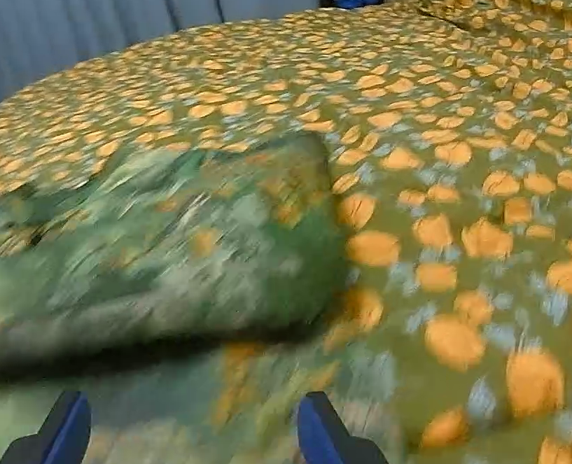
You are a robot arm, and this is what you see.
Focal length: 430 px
A string stretched from point (529, 67) to point (71, 41) would measure 231.2 cm.
In camera coordinates, point (71, 41) has a depth of 210.2 cm.
Point (157, 86) has a depth from the camera of 93.5 cm.
The vector from point (157, 86) to point (42, 251) has a length of 71.1 cm.
From the viewpoint of this photo, point (42, 251) is 32.6 cm away.
